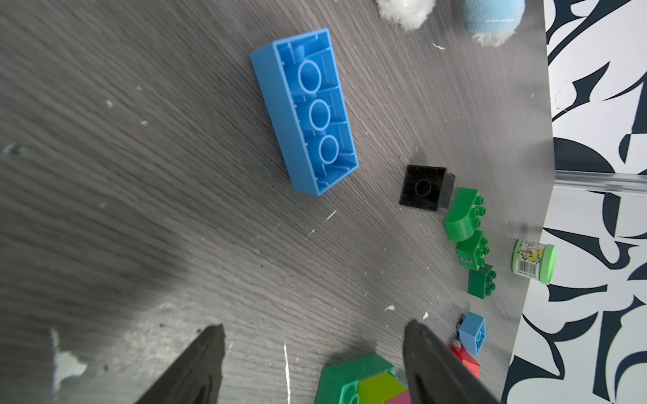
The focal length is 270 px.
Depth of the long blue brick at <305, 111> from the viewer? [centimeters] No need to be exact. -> Roughly 12 cm from the viewpoint.
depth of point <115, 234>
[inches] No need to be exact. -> Roughly 4 in from the viewpoint.
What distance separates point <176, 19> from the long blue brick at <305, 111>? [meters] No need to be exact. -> It comes to 0.06 m.
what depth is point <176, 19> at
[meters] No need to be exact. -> About 0.09 m.
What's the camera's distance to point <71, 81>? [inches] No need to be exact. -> Somewhere near 3 in.
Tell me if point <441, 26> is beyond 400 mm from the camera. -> No
